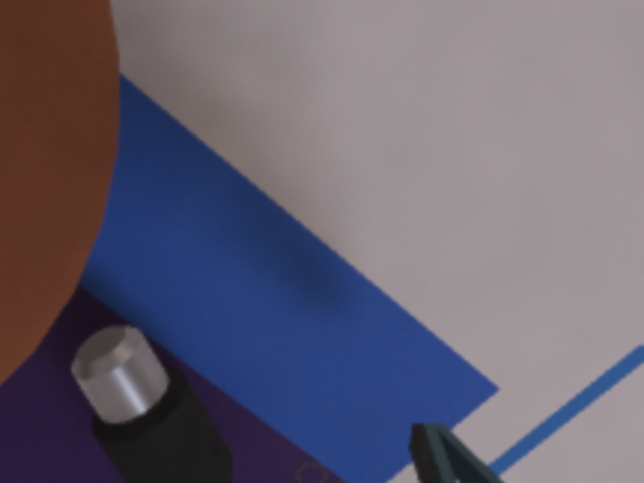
the plug seen at (156,430) depth (from camera) - 15.8 cm
camera range to pixel (377,135) - 15.9 cm
pixel (380,353) observed depth - 17.8 cm
estimated depth of pixel (553,472) - 19.5 cm
viewer distance to pixel (594,198) - 17.0 cm
pixel (430,299) depth - 17.5 cm
pixel (222,421) distance to camera - 18.1 cm
lens-to-pixel (198,201) distance - 16.1 cm
